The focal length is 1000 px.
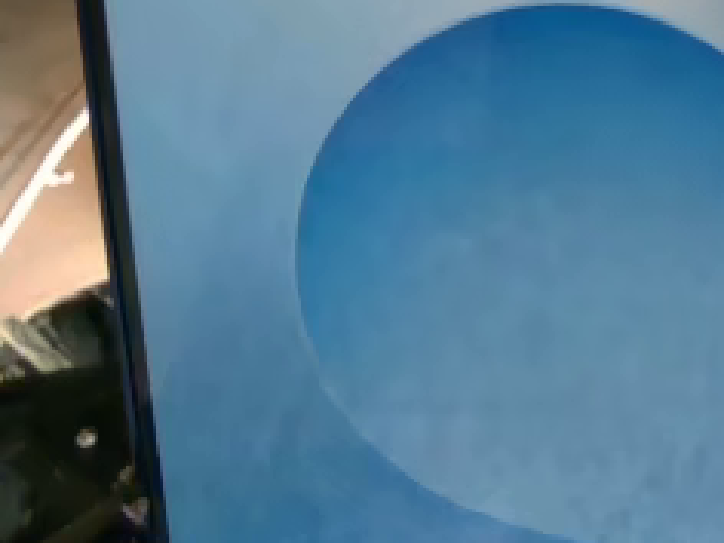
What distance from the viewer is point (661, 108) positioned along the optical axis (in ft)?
0.24

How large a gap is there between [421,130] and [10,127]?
0.52 m

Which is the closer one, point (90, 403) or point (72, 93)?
point (90, 403)

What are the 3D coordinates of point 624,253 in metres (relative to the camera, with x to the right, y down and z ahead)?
(0.021, -0.001, 0.078)

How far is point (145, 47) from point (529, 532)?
5.1 cm

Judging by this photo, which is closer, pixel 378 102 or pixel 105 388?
pixel 378 102

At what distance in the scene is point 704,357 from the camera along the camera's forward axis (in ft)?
0.26

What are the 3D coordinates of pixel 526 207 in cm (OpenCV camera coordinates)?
(1.3, -0.5, 7.8)

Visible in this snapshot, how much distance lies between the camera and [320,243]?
0.271 feet

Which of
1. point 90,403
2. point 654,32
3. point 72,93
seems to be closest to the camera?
point 654,32

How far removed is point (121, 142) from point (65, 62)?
49.2 centimetres

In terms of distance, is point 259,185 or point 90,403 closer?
point 259,185

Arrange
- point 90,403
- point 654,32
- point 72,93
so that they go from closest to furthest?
point 654,32
point 90,403
point 72,93

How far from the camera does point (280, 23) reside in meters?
0.08

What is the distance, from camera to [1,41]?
18.99 inches

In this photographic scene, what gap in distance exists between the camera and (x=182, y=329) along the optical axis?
8.8cm

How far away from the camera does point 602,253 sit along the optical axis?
0.256 ft

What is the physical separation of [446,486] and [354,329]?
0.02m

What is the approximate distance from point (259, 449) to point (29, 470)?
1.231 ft

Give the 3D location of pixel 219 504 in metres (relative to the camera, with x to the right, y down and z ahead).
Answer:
(-0.012, 0.020, 0.093)

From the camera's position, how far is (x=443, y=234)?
80 millimetres

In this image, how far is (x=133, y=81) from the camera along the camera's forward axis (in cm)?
8.2
